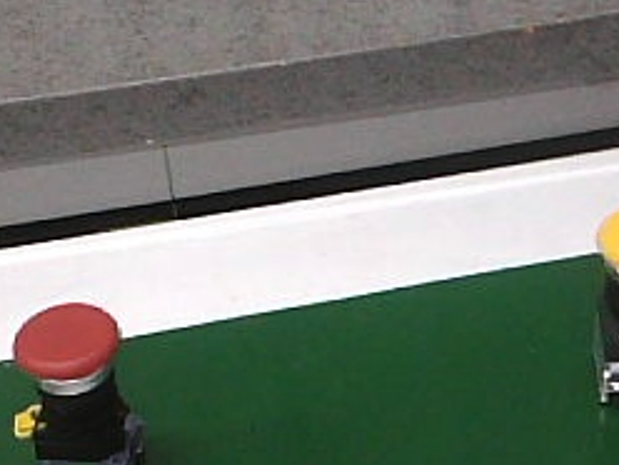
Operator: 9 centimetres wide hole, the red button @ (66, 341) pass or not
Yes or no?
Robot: yes
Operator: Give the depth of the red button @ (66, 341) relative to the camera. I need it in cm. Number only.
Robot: 43.5
